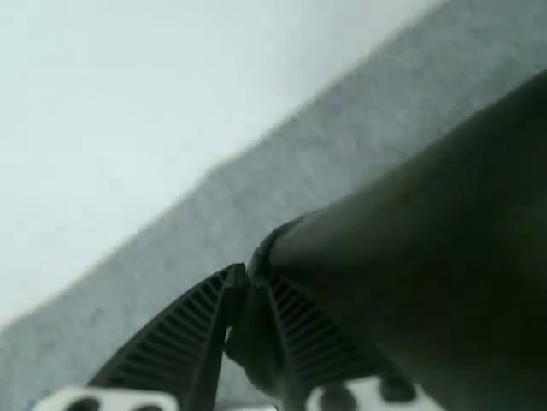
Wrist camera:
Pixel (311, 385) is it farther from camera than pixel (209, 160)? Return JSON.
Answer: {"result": false}
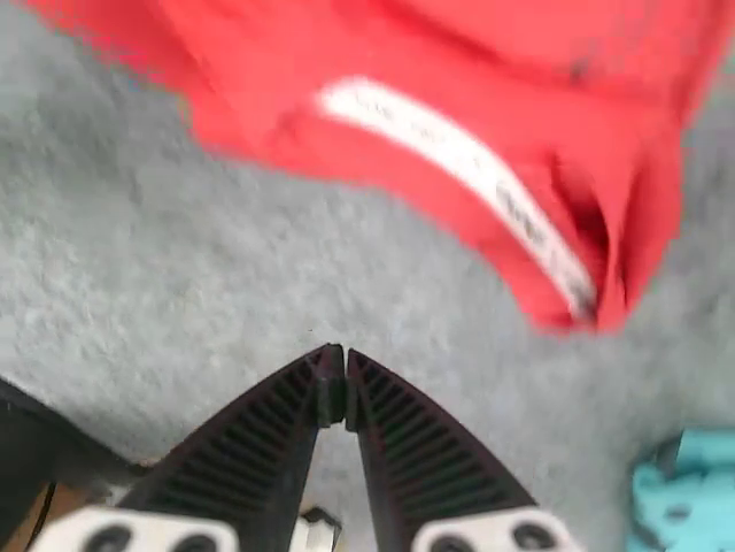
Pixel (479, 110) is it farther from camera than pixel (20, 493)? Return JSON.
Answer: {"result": false}
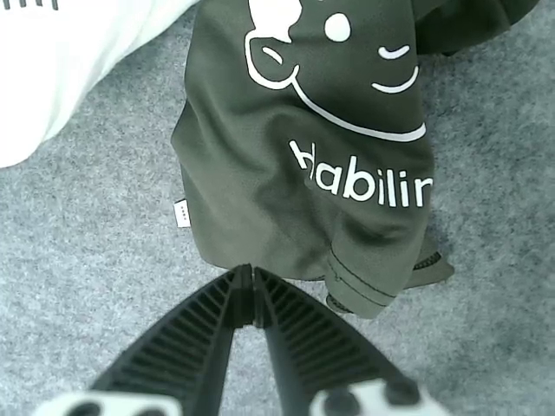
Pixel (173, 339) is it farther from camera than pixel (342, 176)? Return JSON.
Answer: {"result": false}
